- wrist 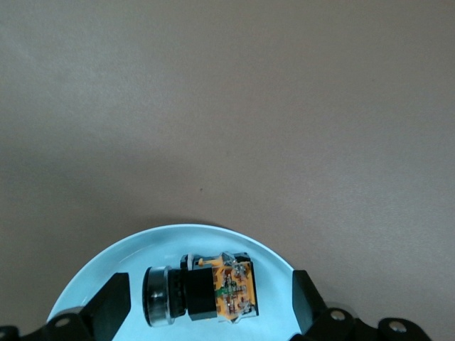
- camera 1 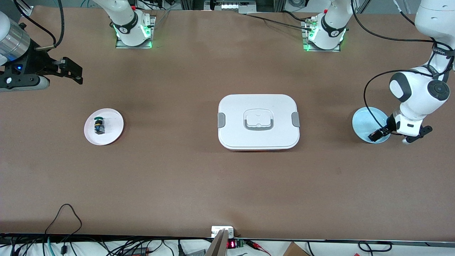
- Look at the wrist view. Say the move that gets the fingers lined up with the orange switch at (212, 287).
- 0.0 cm to the right and 0.6 cm down, roughly.
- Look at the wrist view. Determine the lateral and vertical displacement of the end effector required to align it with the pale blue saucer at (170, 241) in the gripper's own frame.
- Shift 2.9 cm to the left and 1.5 cm up.
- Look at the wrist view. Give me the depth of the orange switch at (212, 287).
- 16.4 cm or so.
